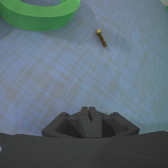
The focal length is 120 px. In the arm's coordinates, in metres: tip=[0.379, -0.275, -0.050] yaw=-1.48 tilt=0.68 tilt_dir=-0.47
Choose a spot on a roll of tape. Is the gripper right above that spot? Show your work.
Roll of tape: at (38, 14)
Spot straight below the gripper: (82, 116)
Offset right in the image ≈ -0.064 m
Offset up in the image ≈ 0.098 m
Image right, in the arm's axes = (cos(yaw), sin(yaw)) = (cos(-1.48), sin(-1.48)) = (0.091, -0.996)
Image up, in the arm's axes = (-sin(yaw), cos(yaw)) = (0.996, 0.091)
Move = offset right * image right + offset up * image up = -0.064 * (0.091, -0.996) + 0.098 * (0.996, 0.091) = (0.092, 0.073) m
Goal = tip + move = (0.379, -0.275) + (0.092, 0.073) = (0.471, -0.202) m
Length of the move = sqrt(0.092^2 + 0.073^2) = 0.117 m
Lined up (within 0.02 m)? 0.117 >= 0.02, so no
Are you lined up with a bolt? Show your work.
Bolt: at (101, 38)
Spot straight below the gripper: (82, 116)
Offset right in the image ≈ 0.027 m
Offset up in the image ≈ 0.107 m
Image right, in the arm's axes = (cos(yaw), sin(yaw)) = (cos(-1.48), sin(-1.48)) = (0.091, -0.996)
Image up, in the arm's axes = (-sin(yaw), cos(yaw)) = (0.996, 0.091)
Move = offset right * image right + offset up * image up = 0.027 * (0.091, -0.996) + 0.107 * (0.996, 0.091) = (0.109, -0.017) m
Goal = tip + move = (0.379, -0.275) + (0.109, -0.017) = (0.488, -0.292) m
Length of the move = sqrt(0.109^2 + (-0.017)^2) = 0.110 m
Lined up (within 0.02 m)? 0.110 >= 0.02, so no
